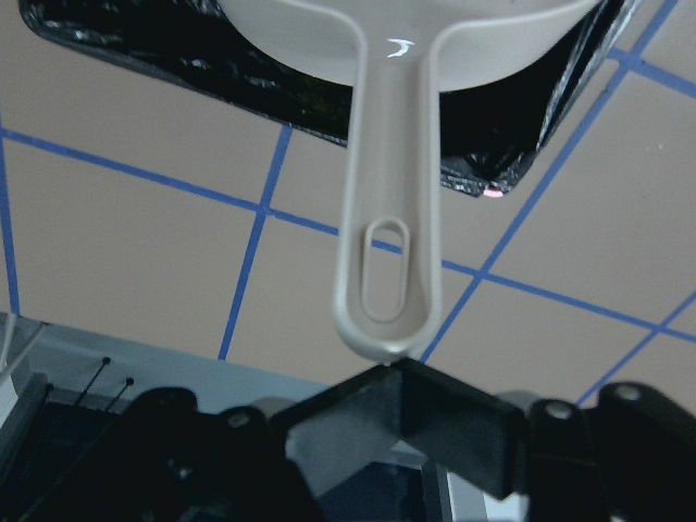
If I'm looking through this camera, how far away is the point at (91, 293) in inches? Format: JSON
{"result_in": 22.5}
In three-dimensional space, how far apart are the point at (104, 295) and the point at (113, 277) in inches? Format: JSON
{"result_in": 1.3}
Quick sanity check: the point at (213, 444) more than 5 inches out from the camera? Format: JSON
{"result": false}
Find the depth of the point at (643, 137). Measure in inches. Format: JSON
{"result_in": 18.2}
need distance the point at (213, 444) to the point at (61, 148)
Measure in inches. Format: JSON
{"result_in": 17.2}
how far is it the point at (343, 156) to the point at (643, 137)
Measure in inches. Format: JSON
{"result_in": 10.8}
quick check: the point at (113, 277) or the point at (343, 156) closer to cam? Format: JSON
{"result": "point at (343, 156)"}
